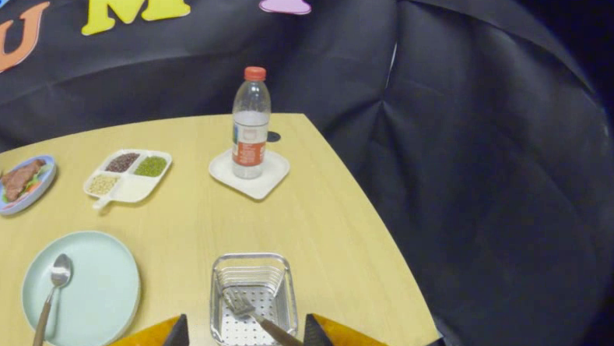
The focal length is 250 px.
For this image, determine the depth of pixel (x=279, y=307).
Pixel (x=279, y=307) sits 24.0 cm from the camera.
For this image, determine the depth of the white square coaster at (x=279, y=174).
The white square coaster at (x=279, y=174) sits 48.0 cm from the camera.
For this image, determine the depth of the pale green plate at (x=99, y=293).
The pale green plate at (x=99, y=293) sits 19.9 cm from the camera.
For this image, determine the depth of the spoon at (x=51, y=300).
The spoon at (x=51, y=300) sits 15.3 cm from the camera.
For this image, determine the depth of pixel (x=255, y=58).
Pixel (x=255, y=58) sits 72.7 cm from the camera.
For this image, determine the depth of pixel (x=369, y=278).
Pixel (x=369, y=278) sits 32.2 cm from the camera.
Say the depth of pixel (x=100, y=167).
The scene depth at pixel (x=100, y=167) is 39.9 cm.
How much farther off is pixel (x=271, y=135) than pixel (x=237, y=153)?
Along the optical axis, pixel (x=271, y=135) is offset behind pixel (x=237, y=153) by 22.5 cm.
